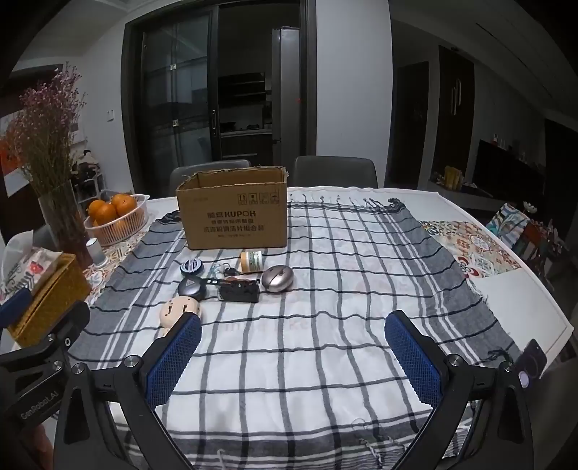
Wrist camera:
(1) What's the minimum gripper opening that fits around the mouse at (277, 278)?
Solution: 56 millimetres
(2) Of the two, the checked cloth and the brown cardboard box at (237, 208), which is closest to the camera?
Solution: the checked cloth
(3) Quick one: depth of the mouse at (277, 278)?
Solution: 371 millimetres
